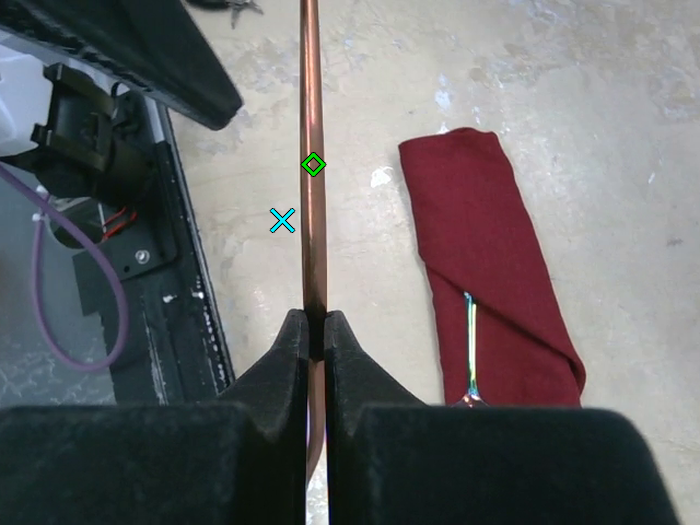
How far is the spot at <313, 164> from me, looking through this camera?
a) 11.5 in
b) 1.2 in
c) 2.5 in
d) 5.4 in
d) 5.4 in
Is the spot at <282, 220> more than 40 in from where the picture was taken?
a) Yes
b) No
b) No
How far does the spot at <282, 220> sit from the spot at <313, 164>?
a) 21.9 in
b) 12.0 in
b) 12.0 in
